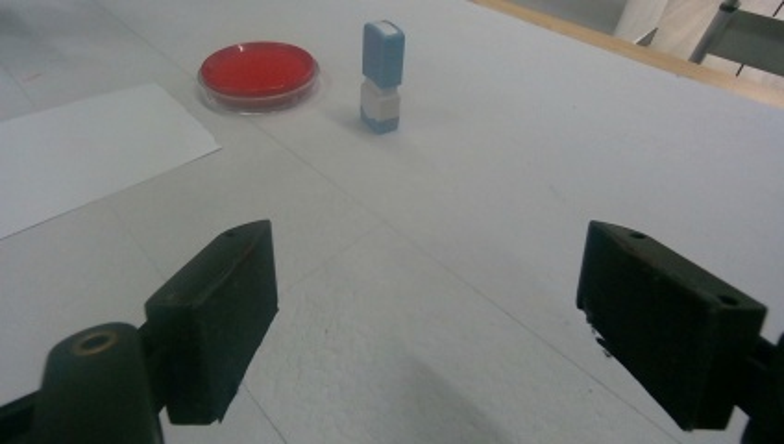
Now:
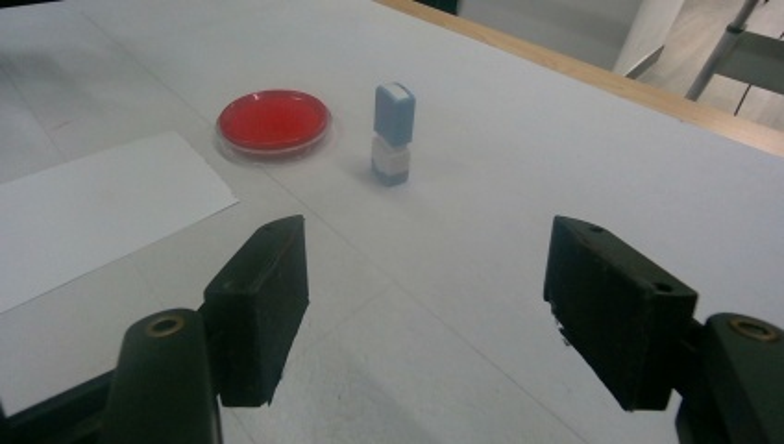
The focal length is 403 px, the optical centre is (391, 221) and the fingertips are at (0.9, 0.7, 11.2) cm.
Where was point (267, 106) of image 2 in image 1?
[250, 56]
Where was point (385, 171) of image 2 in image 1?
[375, 117]
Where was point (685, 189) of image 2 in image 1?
[684, 137]
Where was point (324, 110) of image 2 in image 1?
[311, 60]
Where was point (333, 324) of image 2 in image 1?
[320, 261]
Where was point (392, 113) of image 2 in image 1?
[380, 50]
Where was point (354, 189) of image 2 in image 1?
[342, 137]
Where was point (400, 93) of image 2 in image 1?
[389, 29]
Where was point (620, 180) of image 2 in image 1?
[618, 130]
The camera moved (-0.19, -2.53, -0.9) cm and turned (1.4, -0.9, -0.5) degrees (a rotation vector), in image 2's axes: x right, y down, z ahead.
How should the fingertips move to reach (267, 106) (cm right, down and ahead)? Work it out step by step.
Match in image 1: (250, 56)
Lens distortion: small
Corrected for the turn = (250, 56) rotated by (-1.4, 0.9, 0.5) degrees = (260, 67)
Parallax in y = 67 - 106 = -39 px
Pixels from centre = 67 - 221 = -154 px
Depth = (focal length * move down - pixels from centre * move ahead) / parallax = (403 * (-2.53) - (-154) * (-0.9)) / (-39) = (-1019.59 - 138.6) / (-39) = -1158.19 / (-39) = 29.7 cm
Right of the camera = (x - centre x) * depth / focal length = (267 - 391) * 29.7 / 403 = -9.1 cm
Down from the camera = (y - centre y) * depth / focal length = (106 - 221) * 29.7 / 403 = -8.5 cm
From the fingertips = (right, down, depth) - fingertips = (-9.1, -8.5, 29.7) - (0.9, 0.7, 11.2) = (-10.0, -9.2, 18.5) cm
Between the fingers? no
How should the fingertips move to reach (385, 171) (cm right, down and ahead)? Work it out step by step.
Match in image 1: (375, 117)
Lens distortion: small
Corrected for the turn = (375, 117) rotated by (-1.4, 0.9, 0.5) degrees = (382, 127)
Parallax in y = 127 - 171 = -44 px
Pixels from centre = 127 - 221 = -94 px
Depth = (focal length * move down - pixels from centre * move ahead) / parallax = (403 * (-2.53) - (-94) * (-0.9)) / (-44) = (-1019.59 - 84.6) / (-44) = -1104.19 / (-44) = 25.1 cm
Right of the camera = (x - centre x) * depth / focal length = (385 - 391) * 25.1 / 403 = -0.4 cm
Down from the camera = (y - centre y) * depth / focal length = (171 - 221) * 25.1 / 403 = -3.1 cm
From the fingertips = (right, down, depth) - fingertips = (-0.4, -3.1, 25.1) - (0.9, 0.7, 11.2) = (-1.3, -3.8, 13.9) cm
Between the fingers? no
